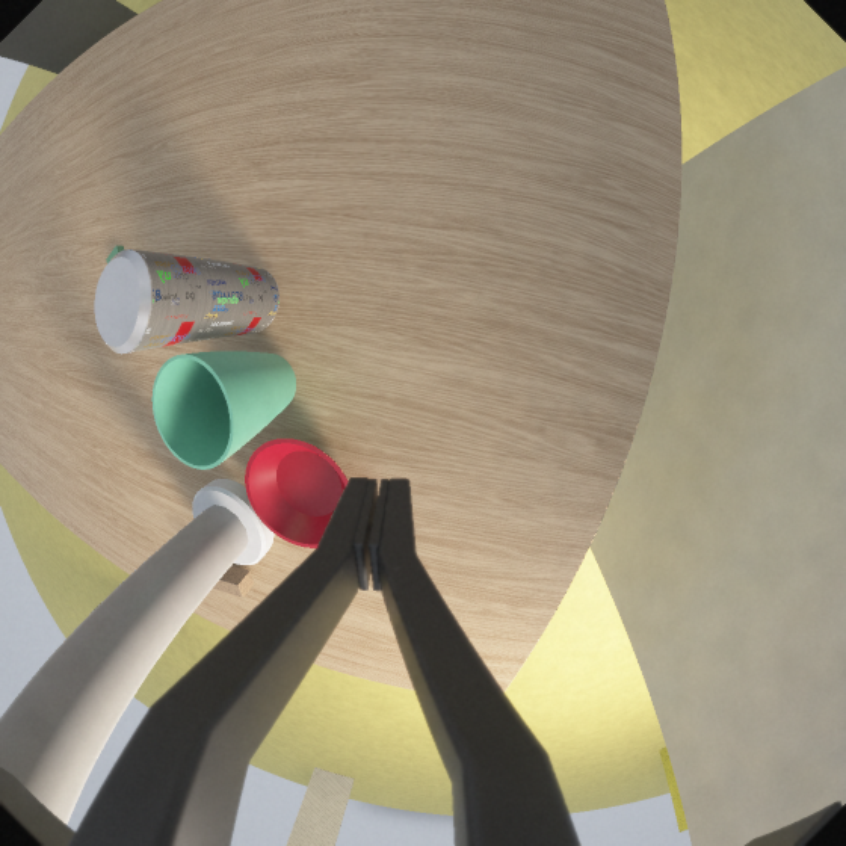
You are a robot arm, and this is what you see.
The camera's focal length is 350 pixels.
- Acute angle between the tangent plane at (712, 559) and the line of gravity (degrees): 0
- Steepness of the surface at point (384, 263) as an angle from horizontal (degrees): 0
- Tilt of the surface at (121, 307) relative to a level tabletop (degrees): 0
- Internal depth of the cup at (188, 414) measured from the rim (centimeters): 9.5
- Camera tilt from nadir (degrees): 18
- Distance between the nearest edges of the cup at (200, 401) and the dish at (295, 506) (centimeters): 1.4
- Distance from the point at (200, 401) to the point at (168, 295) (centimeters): 10.1
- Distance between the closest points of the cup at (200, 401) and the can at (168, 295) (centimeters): 0.7
